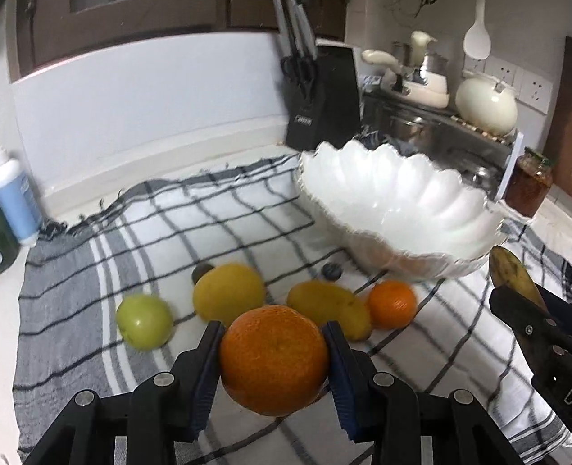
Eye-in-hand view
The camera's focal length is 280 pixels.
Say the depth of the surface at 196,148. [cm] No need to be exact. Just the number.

48

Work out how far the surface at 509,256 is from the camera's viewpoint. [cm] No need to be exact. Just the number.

13

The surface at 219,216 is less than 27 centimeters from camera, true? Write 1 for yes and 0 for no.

0

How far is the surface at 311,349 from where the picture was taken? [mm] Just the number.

92

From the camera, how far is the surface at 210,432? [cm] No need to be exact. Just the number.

15

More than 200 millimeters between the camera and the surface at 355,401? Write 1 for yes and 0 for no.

0

